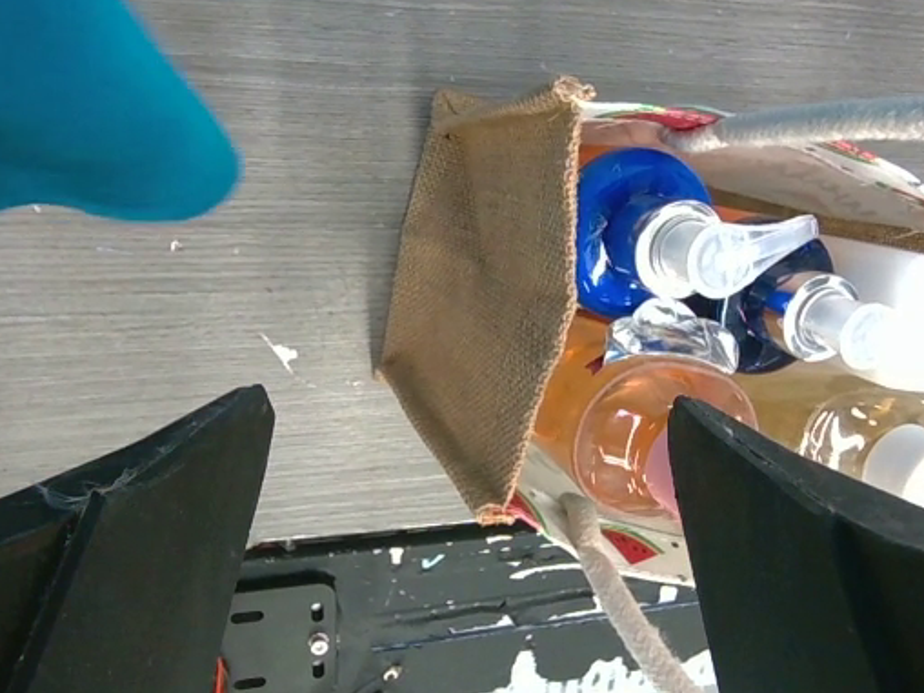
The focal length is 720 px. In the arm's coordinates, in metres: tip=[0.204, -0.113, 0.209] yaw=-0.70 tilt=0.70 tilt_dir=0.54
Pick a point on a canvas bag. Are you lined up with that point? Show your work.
Canvas bag: pixel (479, 322)
Spot straight below the gripper: (358, 267)
Error right in the image ~ 0.032 m
Error up in the image ~ -0.007 m
Image right, in the arm's axes = (cos(yaw), sin(yaw)) = (cos(-0.70), sin(-0.70)) = (0.765, -0.644)
Image up, in the arm's axes = (-sin(yaw), cos(yaw)) = (0.644, 0.765)
Move = error right * image right + error up * image up = 0.032 * (0.765, -0.644) + (-0.007) * (0.644, 0.765) = (0.020, -0.026) m
Goal = tip + move = (0.204, -0.113) + (0.020, -0.026) = (0.224, -0.139) m
Length of the move = sqrt(0.020**2 + (-0.026)**2) = 0.033 m
Lined up (within 0.02 m)? 0.033 >= 0.02, so no
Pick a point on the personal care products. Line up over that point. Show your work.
Personal care products: pixel (644, 430)
Spot straight below the gripper: (358, 267)
Error right in the image ~ 0.060 m
Error up in the image ~ -0.023 m
Image right, in the arm's axes = (cos(yaw), sin(yaw)) = (cos(-0.70), sin(-0.70)) = (0.765, -0.644)
Image up, in the arm's axes = (-sin(yaw), cos(yaw)) = (0.644, 0.765)
Move = error right * image right + error up * image up = 0.060 * (0.765, -0.644) + (-0.023) * (0.644, 0.765) = (0.031, -0.056) m
Goal = tip + move = (0.204, -0.113) + (0.031, -0.056) = (0.235, -0.169) m
Length of the move = sqrt(0.031**2 + (-0.056)**2) = 0.064 m
Lined up to begin with (within 0.02 m)? 0.064 >= 0.02, so no
